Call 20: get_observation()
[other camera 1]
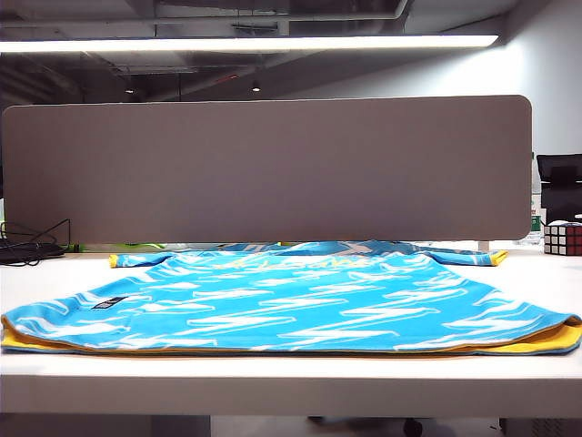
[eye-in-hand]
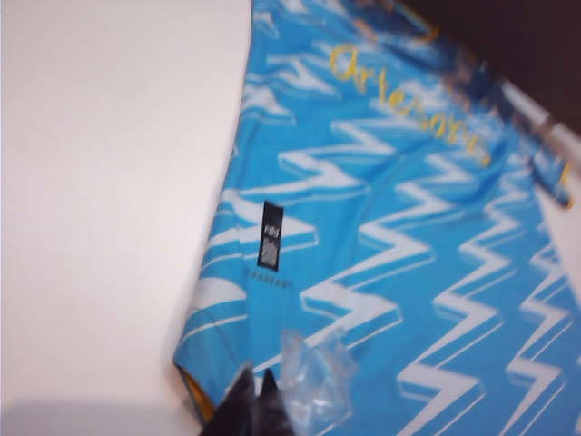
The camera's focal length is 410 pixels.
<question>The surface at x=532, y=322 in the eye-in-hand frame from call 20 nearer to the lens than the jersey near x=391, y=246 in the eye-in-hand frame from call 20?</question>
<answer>no</answer>
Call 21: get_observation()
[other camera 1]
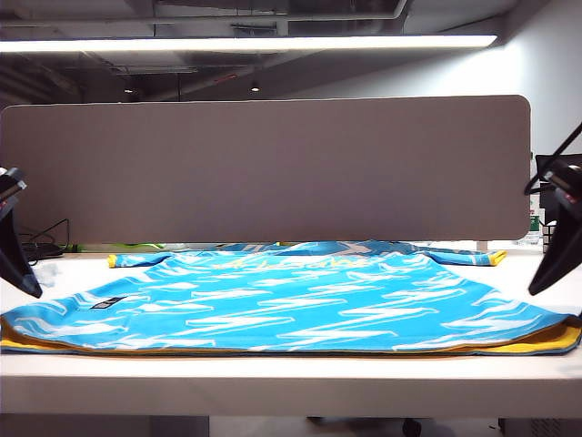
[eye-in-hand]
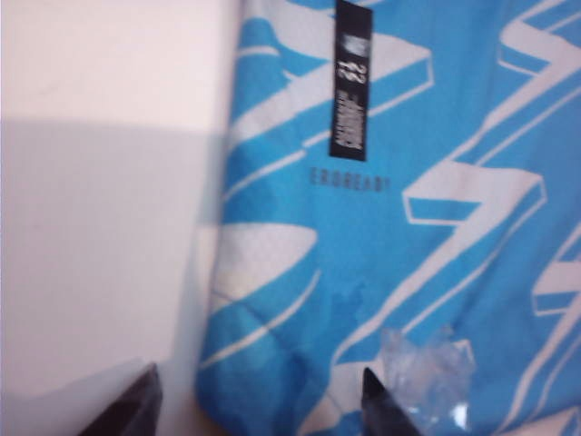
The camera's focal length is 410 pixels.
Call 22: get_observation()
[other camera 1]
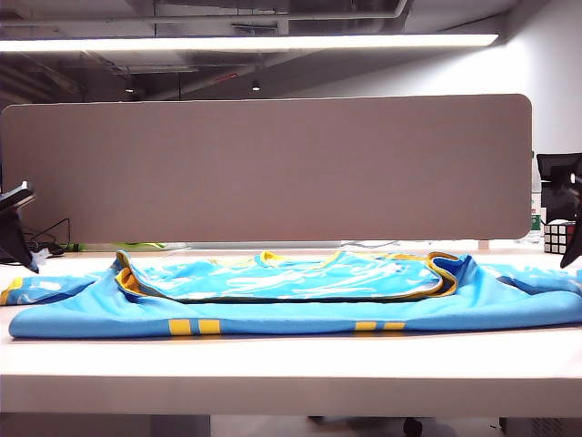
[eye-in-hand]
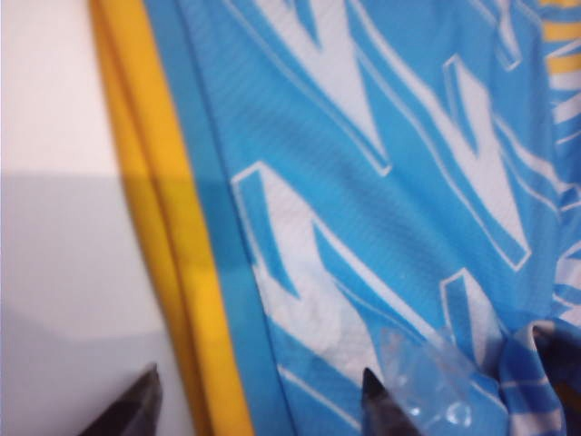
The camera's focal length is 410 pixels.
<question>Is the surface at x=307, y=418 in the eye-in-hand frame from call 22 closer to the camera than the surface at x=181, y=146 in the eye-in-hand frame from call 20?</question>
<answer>yes</answer>
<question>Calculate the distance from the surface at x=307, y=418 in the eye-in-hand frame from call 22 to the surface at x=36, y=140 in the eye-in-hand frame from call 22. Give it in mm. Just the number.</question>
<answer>105</answer>
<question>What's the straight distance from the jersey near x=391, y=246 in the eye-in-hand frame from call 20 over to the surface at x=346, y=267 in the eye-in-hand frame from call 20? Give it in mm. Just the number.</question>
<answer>64</answer>
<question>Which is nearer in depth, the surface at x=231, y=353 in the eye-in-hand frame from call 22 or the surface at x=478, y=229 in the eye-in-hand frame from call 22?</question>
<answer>surface at x=231, y=353 in the eye-in-hand frame from call 22</answer>
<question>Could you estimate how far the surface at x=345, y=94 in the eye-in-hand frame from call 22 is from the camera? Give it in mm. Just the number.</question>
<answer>151</answer>
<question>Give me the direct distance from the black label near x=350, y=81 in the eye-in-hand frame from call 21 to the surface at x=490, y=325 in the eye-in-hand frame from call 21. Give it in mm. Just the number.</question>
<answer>115</answer>
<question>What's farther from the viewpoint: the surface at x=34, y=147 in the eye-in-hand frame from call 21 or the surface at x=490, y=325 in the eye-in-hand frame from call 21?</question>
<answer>surface at x=490, y=325 in the eye-in-hand frame from call 21</answer>
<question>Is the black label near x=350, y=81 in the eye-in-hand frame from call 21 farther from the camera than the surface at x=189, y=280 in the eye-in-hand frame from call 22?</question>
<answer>yes</answer>
